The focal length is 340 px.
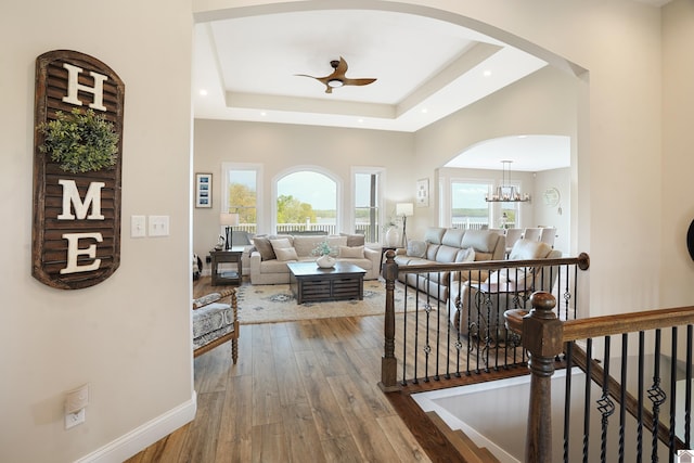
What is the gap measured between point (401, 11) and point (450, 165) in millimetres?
8714

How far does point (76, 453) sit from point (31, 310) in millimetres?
719

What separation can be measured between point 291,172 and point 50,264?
6104mm

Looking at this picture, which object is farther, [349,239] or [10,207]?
[349,239]

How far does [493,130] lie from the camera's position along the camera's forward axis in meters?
5.45

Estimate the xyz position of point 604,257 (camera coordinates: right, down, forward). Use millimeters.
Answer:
(2203, 223, 2893)

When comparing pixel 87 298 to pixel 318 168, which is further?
pixel 318 168

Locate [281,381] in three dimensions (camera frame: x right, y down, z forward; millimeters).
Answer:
(-503, 1147, 2592)

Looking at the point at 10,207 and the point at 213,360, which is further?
the point at 213,360

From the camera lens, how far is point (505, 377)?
8.86ft

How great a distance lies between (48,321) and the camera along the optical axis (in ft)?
5.04

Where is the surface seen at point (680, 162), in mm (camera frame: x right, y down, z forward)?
(2834, -590, 2873)

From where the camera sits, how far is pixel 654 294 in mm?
3004

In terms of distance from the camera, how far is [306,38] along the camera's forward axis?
4312mm

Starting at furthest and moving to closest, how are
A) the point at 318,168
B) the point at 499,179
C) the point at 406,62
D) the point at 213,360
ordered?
the point at 499,179 → the point at 318,168 → the point at 406,62 → the point at 213,360

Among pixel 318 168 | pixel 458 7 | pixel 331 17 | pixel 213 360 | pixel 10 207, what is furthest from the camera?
pixel 318 168

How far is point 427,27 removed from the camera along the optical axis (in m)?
3.67

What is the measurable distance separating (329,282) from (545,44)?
12.1ft

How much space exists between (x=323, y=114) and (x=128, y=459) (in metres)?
6.06

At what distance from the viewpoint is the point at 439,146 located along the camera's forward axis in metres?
7.00

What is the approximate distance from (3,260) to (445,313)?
4.12 meters

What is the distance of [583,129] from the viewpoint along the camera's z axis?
9.36 ft

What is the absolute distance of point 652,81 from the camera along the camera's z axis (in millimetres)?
2977
